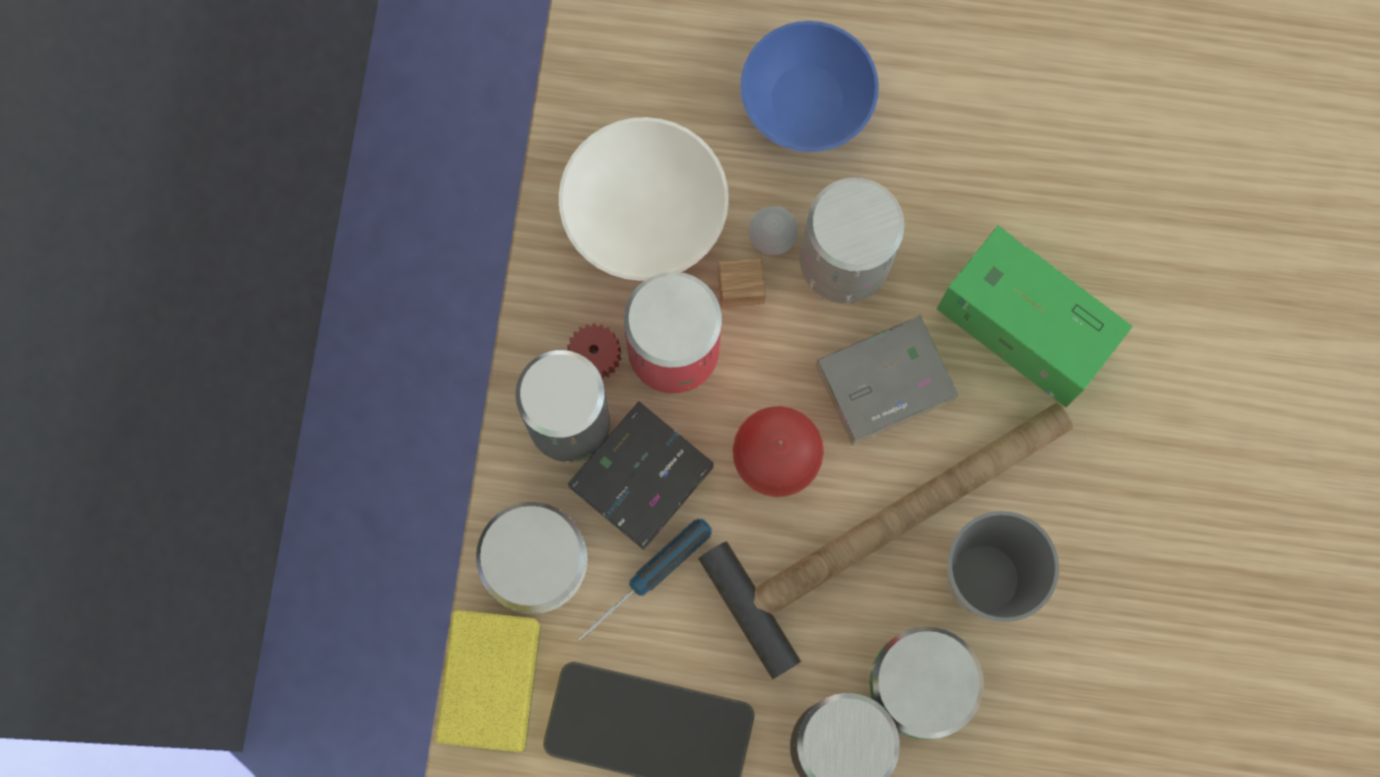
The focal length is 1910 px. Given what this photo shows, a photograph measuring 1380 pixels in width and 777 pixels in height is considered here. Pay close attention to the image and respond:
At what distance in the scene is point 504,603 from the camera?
1.47 metres

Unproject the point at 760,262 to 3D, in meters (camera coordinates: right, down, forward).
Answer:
(0.057, -0.101, 1.535)

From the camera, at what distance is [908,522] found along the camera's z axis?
1.50 m

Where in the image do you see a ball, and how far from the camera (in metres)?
[773, 231], 1.525 metres

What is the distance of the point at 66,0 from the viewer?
1.49 metres

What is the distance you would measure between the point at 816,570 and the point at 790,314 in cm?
21.3

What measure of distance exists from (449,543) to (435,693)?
0.19 metres

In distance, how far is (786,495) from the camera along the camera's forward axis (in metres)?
1.49

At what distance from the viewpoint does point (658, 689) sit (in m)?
1.48

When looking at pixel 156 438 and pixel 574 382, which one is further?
pixel 156 438

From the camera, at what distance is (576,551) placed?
1478mm

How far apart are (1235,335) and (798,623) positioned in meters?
0.43

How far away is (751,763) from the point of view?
4.857 feet

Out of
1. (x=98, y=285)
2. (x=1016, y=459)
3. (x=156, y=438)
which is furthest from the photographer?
(x=156, y=438)

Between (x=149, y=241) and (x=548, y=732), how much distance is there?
633mm

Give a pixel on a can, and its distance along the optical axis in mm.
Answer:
[845,739], 1376 mm

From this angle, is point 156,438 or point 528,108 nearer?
point 156,438

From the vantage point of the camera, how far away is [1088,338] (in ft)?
4.84

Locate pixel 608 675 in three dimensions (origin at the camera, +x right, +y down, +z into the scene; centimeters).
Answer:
(-6.3, 22.3, 148.6)
